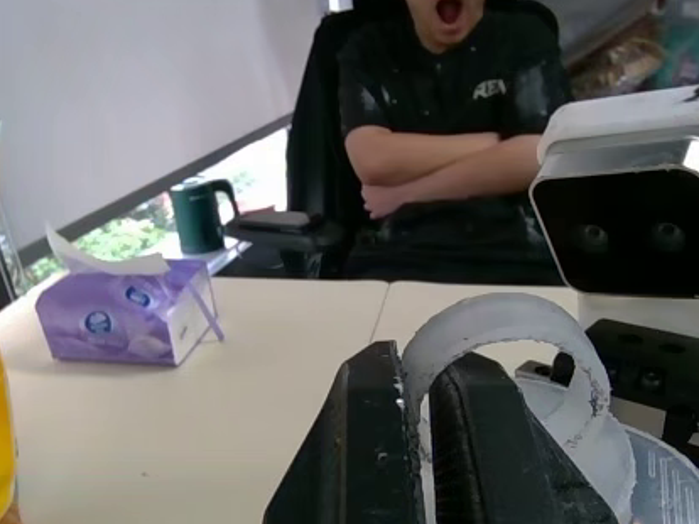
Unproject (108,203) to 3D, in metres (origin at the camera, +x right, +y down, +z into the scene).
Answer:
(-0.408, -0.097, 1.143)

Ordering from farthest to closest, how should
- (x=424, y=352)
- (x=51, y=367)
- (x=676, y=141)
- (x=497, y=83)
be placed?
(x=497, y=83) → (x=51, y=367) → (x=676, y=141) → (x=424, y=352)

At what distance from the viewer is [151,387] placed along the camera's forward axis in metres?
0.526

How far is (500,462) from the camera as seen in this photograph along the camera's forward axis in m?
0.068

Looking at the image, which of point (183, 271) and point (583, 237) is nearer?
point (583, 237)

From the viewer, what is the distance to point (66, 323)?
54.6 centimetres

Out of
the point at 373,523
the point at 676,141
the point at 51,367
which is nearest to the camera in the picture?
the point at 373,523

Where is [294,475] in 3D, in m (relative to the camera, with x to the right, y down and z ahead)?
(-0.006, 0.024, 0.072)

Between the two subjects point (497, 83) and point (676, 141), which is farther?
point (497, 83)

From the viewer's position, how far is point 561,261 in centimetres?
18.0

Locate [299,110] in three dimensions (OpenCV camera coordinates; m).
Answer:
(-0.098, -0.289, 1.317)

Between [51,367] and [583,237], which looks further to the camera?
[51,367]

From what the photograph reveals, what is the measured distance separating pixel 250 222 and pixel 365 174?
0.701 ft

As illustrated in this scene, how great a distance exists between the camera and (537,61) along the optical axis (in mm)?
1134

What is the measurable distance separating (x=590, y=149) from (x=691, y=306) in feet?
0.171

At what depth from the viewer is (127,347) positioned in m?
0.545

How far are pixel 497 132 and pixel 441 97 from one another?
10.9cm

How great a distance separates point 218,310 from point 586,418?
1.872ft

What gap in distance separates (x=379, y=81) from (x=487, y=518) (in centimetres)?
114.2

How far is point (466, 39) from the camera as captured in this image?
1126 mm

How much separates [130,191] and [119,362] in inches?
27.48

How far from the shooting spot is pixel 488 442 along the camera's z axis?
0.231ft

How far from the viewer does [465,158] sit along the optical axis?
110.8 cm
